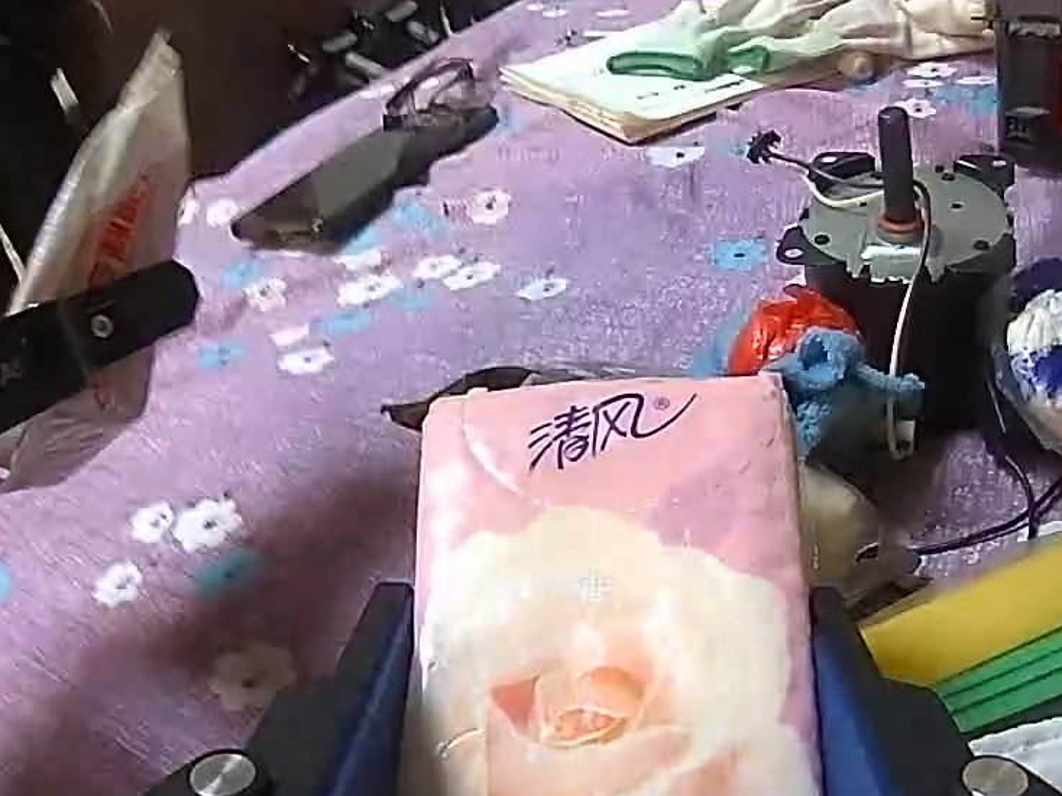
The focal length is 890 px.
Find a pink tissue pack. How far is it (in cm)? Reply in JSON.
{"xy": [615, 646], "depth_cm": 10.4}
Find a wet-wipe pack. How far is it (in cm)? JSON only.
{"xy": [109, 225], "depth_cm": 19.3}
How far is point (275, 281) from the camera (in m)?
0.383
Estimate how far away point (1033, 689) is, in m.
0.144
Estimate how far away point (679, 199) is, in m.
0.367
